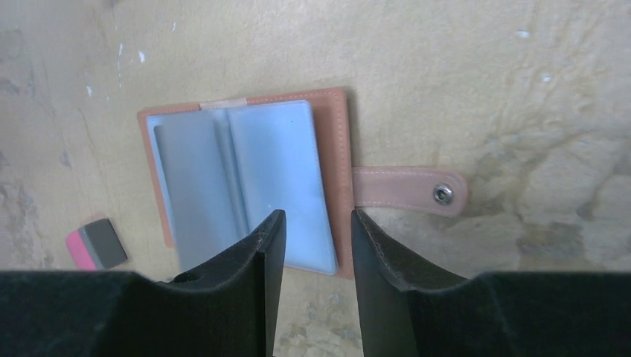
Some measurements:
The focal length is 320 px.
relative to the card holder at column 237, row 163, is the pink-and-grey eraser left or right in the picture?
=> left
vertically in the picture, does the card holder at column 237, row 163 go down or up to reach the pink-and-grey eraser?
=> down
